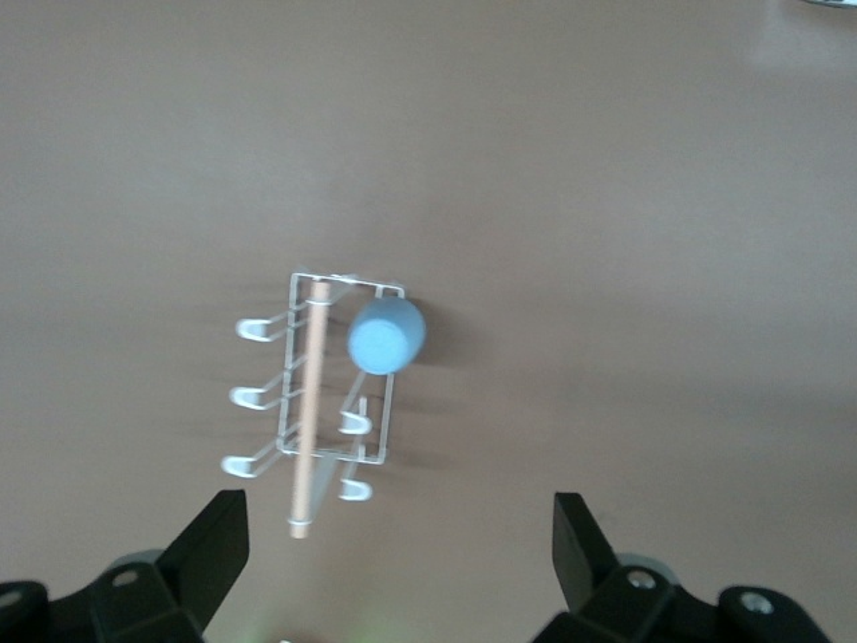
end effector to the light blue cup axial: 317 millimetres
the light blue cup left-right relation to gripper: left
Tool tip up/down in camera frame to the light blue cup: up
